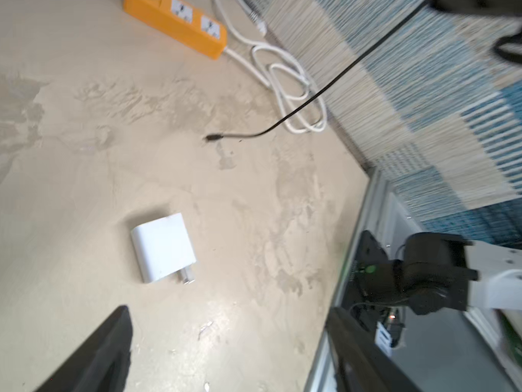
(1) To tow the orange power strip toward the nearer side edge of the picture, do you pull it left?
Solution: yes
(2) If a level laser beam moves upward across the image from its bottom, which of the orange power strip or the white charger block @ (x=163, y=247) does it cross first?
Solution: the white charger block
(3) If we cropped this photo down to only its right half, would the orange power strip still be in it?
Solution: no
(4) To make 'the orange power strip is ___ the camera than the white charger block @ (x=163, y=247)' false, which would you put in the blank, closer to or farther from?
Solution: closer to
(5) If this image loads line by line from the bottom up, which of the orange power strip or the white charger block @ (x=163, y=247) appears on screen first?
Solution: the white charger block
